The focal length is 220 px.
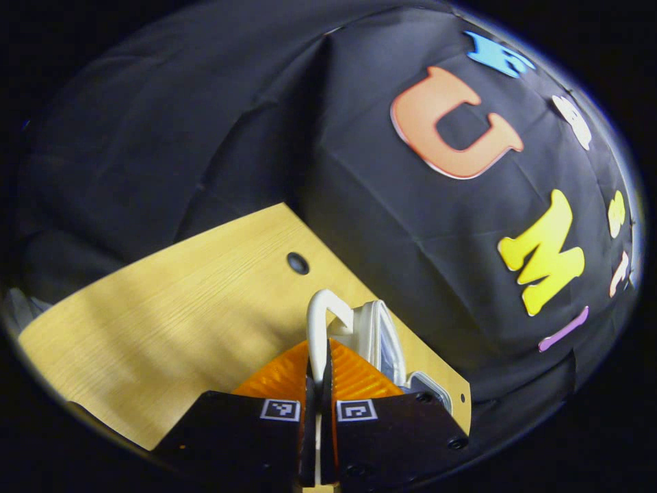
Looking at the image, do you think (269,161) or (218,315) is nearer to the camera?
(218,315)

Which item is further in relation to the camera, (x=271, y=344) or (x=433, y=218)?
(x=433, y=218)

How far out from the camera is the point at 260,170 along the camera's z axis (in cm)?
49.5

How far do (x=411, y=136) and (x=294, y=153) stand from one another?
266 mm

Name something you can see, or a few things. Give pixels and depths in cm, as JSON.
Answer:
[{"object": "suitcase handle", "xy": [318, 329], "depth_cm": 11.7}]

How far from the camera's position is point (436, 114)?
355mm

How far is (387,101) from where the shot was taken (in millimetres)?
367

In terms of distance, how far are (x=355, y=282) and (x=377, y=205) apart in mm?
210

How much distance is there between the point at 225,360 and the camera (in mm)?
181

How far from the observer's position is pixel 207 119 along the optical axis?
0.341 m

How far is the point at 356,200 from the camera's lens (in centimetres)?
46.5

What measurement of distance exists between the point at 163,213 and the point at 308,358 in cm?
59.3

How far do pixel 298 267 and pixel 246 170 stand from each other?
31.7 centimetres

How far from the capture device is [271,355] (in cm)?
22.7

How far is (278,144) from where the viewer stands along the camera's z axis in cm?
45.8

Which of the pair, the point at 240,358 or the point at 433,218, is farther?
the point at 433,218

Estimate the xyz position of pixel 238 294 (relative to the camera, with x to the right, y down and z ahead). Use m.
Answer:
(-0.115, 0.070, 0.258)

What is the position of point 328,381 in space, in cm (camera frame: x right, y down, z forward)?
(0.0, 7.3, 8.6)
